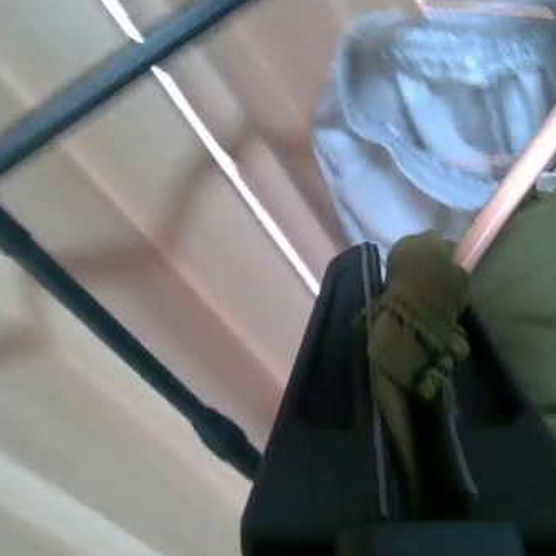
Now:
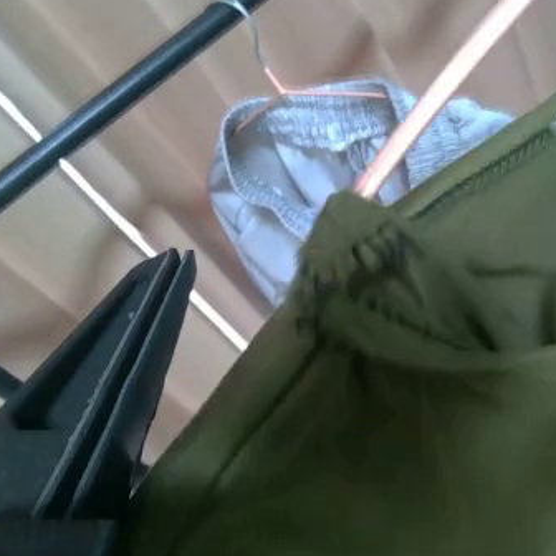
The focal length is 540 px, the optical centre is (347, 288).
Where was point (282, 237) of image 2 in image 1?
[387, 186]
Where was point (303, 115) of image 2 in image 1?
[440, 39]
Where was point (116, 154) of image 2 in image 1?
[220, 71]
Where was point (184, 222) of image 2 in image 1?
[282, 157]
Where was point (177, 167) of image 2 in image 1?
[281, 97]
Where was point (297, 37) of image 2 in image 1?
out of view
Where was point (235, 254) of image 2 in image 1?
[331, 199]
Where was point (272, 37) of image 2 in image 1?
out of view
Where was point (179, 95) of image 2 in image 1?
[292, 15]
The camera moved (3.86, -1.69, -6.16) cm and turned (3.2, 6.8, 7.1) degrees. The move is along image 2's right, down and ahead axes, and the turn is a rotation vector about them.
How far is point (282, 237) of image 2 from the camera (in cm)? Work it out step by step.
In image 1: (387, 186)
Lens distortion: small
Corrected for the turn = (387, 186) rotated by (-3.2, -6.8, -7.1) degrees = (312, 217)
Parallax in x = 312 - 282 = 30 px
Pixels from centre = 312 - 347 = -35 px
Depth = (focal length * move right - pixels from centre * move ahead) / parallax = (540 * 3.86 - (-35) * (-6.16)) / 30 = (2084.4 - 215.6) / 30 = 1868.8 / 30 = 62.3 cm
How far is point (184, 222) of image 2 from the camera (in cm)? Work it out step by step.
In image 1: (282, 157)
Lens distortion: small
Corrected for the turn = (282, 157) rotated by (-3.2, -6.8, -7.1) degrees = (203, 199)
Parallax in y = 199 - 222 = -23 px
Pixels from centre = 199 - 288 = -89 px
Depth = (focal length * move down - pixels from centre * move ahead) / parallax = (540 * (-1.69) - (-89) * (-6.16)) / (-23) = (-912.6 - 548.24) / (-23) = -1460.84 / (-23) = 63.5 cm
